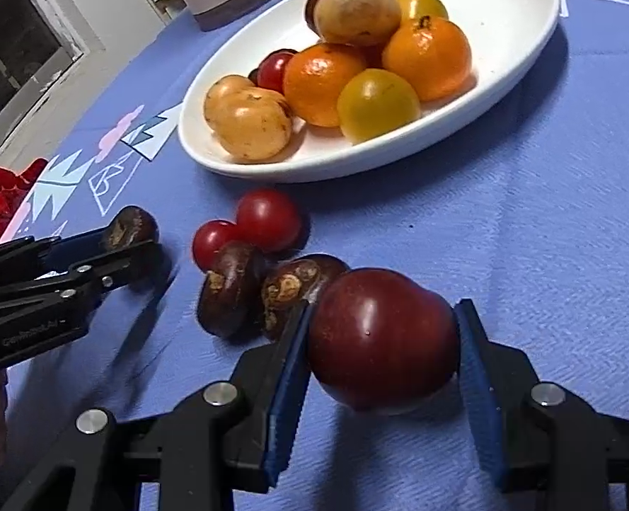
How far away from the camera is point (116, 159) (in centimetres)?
39.7

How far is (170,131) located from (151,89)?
0.540ft

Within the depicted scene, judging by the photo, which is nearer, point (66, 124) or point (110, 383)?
point (110, 383)

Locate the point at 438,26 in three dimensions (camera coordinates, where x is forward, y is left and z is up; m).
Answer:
(0.183, -0.058, 0.110)

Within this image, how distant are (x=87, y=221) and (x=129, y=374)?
0.19 metres

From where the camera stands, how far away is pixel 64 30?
121.9 centimetres

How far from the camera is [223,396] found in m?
0.08

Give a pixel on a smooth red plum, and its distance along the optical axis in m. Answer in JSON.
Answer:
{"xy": [381, 341], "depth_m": 0.101}

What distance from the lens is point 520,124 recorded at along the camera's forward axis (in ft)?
0.60

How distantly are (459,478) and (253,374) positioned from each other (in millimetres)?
73

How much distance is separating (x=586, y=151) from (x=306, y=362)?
144 mm

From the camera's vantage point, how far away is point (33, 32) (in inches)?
45.60

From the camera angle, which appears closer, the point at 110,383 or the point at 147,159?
the point at 110,383

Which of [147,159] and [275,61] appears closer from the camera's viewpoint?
[275,61]

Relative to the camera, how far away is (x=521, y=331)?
0.434 feet

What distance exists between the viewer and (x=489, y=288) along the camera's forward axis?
0.483ft

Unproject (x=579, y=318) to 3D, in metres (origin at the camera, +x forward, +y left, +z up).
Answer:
(0.123, -0.086, -0.023)

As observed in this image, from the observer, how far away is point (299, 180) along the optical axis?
0.20 meters
